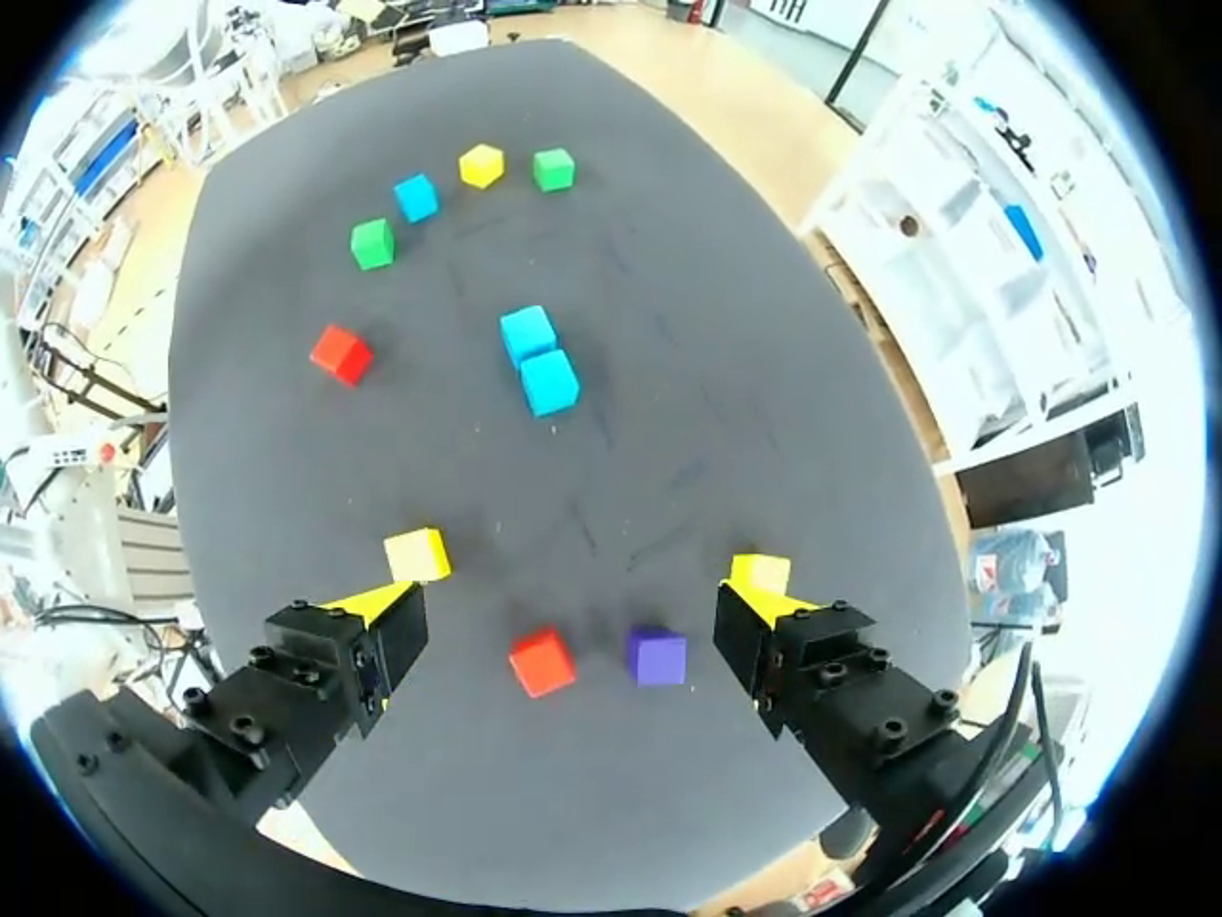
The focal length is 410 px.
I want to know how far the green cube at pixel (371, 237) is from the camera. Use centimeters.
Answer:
About 26.8 centimeters
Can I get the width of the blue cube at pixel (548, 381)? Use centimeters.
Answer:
About 3.2 centimeters
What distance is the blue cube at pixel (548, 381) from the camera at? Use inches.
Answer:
About 9.9 inches
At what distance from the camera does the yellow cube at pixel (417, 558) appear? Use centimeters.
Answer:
About 21.5 centimeters
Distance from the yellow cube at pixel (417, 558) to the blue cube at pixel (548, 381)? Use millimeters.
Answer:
About 135 millimeters
